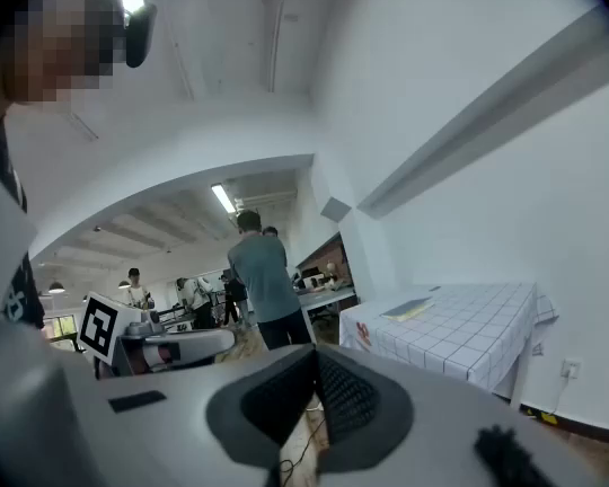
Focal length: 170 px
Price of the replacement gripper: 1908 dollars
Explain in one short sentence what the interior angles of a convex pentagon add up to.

The interior angles of a convex pentagon add up to 540 degrees.

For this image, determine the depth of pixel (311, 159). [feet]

5.6 feet, roughly.

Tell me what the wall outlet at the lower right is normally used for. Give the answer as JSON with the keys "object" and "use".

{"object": "wall outlet", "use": "supplying electricity to plugged-in devices"}

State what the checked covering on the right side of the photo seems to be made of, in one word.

Fabric

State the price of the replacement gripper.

1908 dollars

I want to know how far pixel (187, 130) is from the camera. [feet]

That's 5.1 feet.

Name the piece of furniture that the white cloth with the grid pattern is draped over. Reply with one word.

Table

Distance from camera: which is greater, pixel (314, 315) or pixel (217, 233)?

I think pixel (217, 233).

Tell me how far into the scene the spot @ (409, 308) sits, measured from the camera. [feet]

Close to 2.1 feet.

